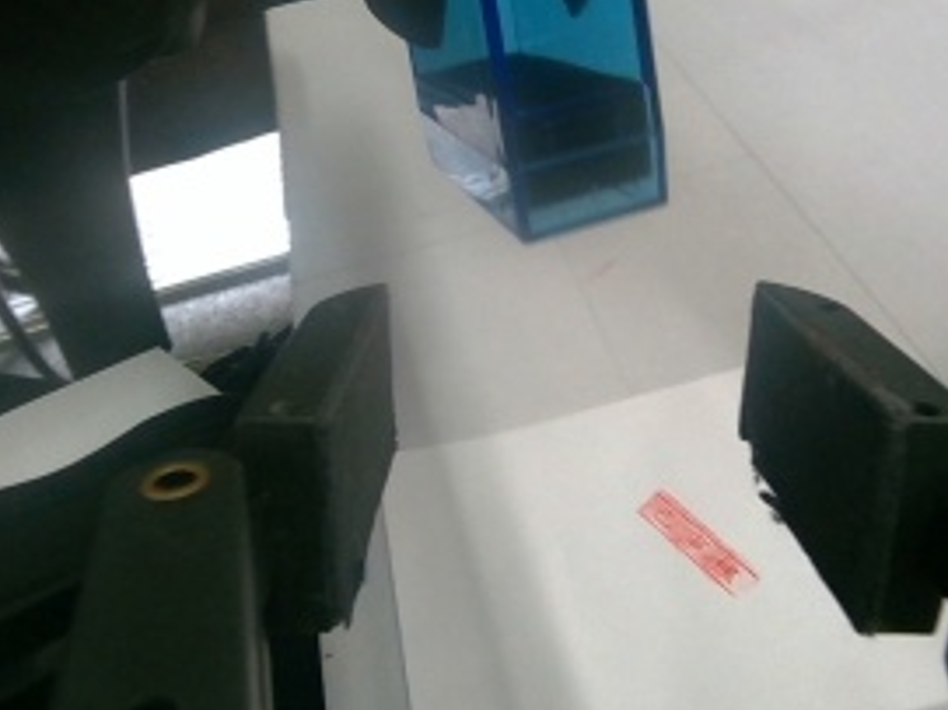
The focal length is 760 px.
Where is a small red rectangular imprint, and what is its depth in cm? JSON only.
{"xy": [697, 543], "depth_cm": 21.0}
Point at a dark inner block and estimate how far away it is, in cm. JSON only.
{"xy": [543, 99], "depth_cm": 9.9}
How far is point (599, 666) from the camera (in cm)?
19.2
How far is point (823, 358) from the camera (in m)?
0.082
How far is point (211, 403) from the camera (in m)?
0.296
